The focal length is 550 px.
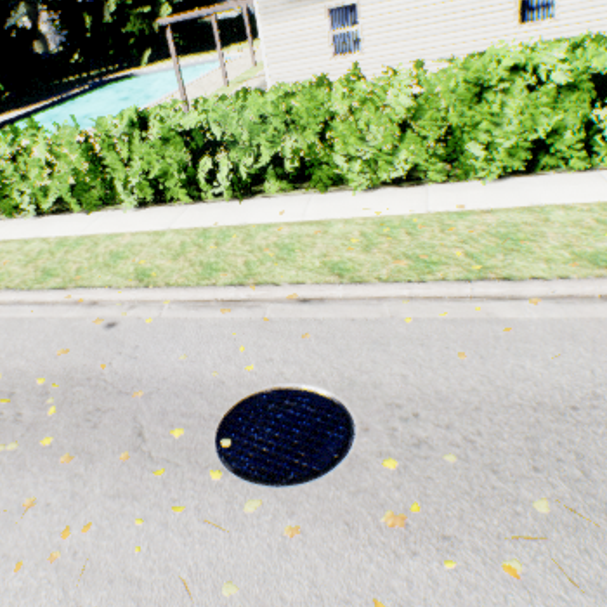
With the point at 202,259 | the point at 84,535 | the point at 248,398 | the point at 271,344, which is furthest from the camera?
the point at 202,259

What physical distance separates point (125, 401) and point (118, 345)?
3.47ft

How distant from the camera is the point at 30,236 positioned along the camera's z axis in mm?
9504

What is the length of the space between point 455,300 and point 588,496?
249 centimetres

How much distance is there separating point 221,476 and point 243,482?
20cm

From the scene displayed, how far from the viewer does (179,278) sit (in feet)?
23.7

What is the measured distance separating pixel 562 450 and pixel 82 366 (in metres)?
4.46

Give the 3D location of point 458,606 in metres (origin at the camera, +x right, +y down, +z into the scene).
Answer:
(0.81, 1.65, 3.51)

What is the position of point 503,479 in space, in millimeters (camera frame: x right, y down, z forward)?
(1293, 1149, 4218)

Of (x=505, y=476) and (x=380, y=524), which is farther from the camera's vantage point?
(x=505, y=476)

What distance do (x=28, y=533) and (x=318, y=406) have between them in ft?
8.17

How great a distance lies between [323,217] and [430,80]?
8.23 ft

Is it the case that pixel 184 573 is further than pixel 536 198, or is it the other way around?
pixel 536 198

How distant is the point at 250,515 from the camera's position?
13.5 feet

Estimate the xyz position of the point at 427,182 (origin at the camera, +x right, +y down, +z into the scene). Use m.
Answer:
(1.86, -1.93, 8.96)

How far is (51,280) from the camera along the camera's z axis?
7.71 m

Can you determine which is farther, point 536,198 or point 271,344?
point 536,198

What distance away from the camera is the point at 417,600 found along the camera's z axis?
11.6ft

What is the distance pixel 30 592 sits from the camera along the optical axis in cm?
371

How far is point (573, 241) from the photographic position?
673 cm

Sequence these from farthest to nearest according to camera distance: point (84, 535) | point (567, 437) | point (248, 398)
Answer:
point (248, 398) → point (567, 437) → point (84, 535)

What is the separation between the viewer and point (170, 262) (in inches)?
302

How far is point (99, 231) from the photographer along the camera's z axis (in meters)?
9.21
